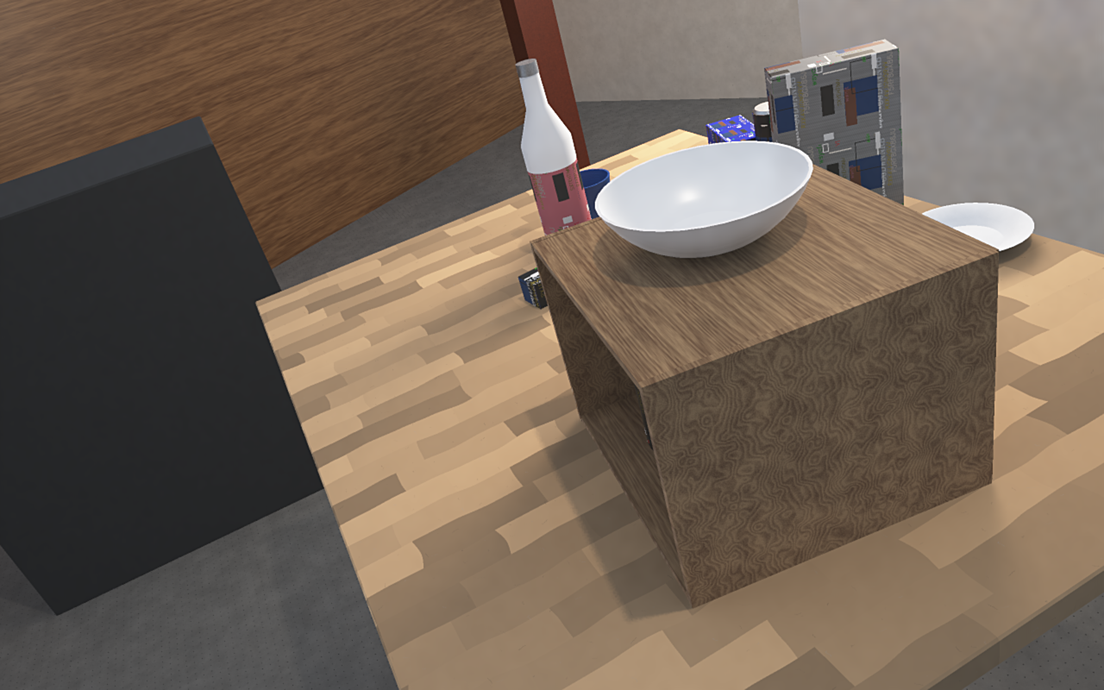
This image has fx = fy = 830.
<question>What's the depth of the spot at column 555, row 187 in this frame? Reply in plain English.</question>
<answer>I'd say 1.226 m.</answer>
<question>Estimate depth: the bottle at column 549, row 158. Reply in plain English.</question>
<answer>Looks like 1.203 m.</answer>
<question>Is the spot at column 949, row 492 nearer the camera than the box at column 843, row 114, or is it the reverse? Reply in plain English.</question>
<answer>The closer one is the spot at column 949, row 492.</answer>
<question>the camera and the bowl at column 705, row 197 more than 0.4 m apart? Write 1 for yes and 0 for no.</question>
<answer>1</answer>
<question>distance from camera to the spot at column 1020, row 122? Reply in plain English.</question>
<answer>The camera is 1.372 m from the spot at column 1020, row 122.</answer>
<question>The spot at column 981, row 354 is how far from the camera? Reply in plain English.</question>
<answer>0.643 m, roughly.</answer>
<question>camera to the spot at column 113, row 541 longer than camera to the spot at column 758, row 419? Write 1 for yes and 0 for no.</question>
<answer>1</answer>
